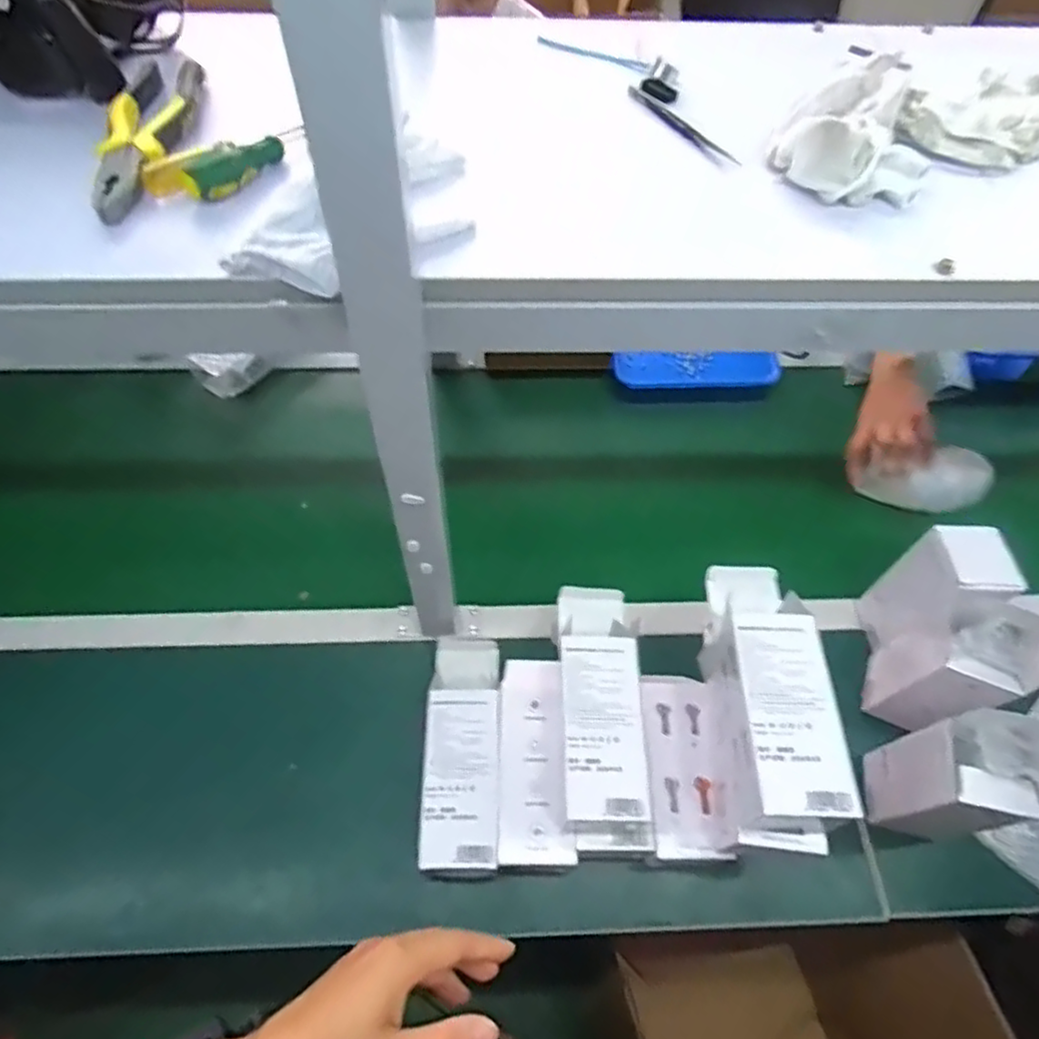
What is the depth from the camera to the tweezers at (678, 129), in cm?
51.9
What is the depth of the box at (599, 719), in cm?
64.5
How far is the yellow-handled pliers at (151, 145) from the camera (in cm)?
48.3
